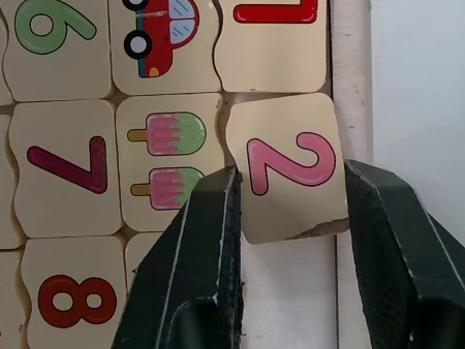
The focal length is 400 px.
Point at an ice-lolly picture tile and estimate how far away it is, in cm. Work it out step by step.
Position in the image: (164, 17)
Opposite edges: (111, 26), (218, 21)
Apparent size = √((218 − 111)² + (26 − 21)²) = 107 px
True size ≈ 2.8 cm
Distance = focal length × true size ÷ apparent size = 400 × 2.8 ÷ 107 = 10.5 cm
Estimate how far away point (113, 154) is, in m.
0.104
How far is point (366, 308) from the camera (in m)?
0.087
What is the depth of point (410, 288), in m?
0.062
